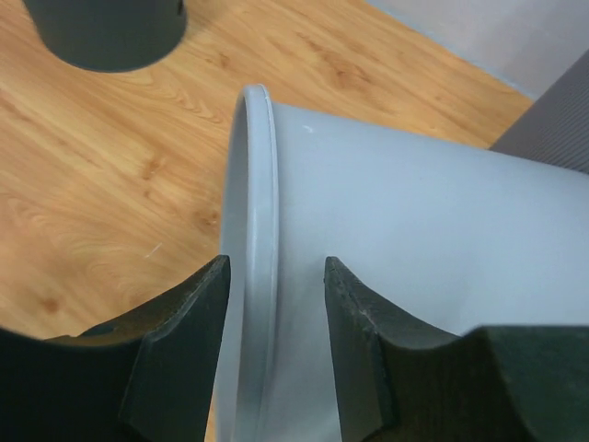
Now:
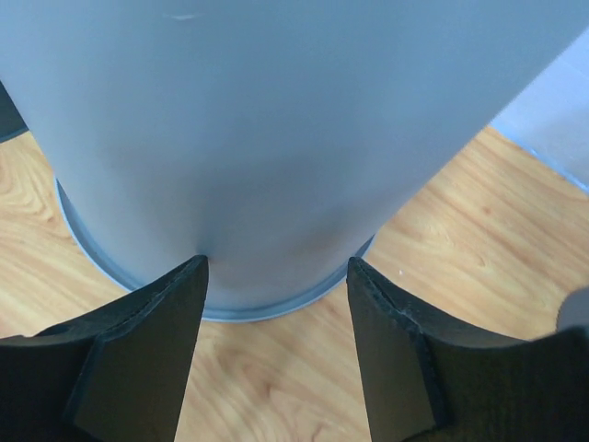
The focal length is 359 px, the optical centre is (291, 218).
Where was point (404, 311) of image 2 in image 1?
on the gripper
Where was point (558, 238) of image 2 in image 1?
[488, 115]
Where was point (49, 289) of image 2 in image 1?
[185, 132]
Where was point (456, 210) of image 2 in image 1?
[416, 97]
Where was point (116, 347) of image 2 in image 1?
on the gripper
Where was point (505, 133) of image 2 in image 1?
[455, 51]
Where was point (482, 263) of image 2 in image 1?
[433, 127]
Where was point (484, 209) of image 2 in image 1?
[436, 97]
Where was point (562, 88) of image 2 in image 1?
[482, 13]
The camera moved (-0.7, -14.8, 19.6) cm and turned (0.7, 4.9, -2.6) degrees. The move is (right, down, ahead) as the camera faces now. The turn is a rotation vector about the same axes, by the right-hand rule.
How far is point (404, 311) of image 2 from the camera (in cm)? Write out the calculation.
Same point in image 1: it moves with the camera, so can't triangulate
Depth ~ 8.8 cm
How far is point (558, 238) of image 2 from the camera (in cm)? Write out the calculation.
Same point in image 1: (488, 115)
Lens distortion: small
Corrected for the turn = (488, 115) rotated by (-0.7, -4.9, 2.6) degrees = (453, 132)
Shift in y = 132 - 238 = -106 px
Pixels from centre = 132 - 218 = -86 px
Depth = (focal length * move down - pixels from centre * move ahead) / shift = (359 * (-14.8) - (-86) * 19.6) / (-106) = (-5313.2 - (-1685.6)) / (-106) = -3627.6 / (-106) = 34.2 cm
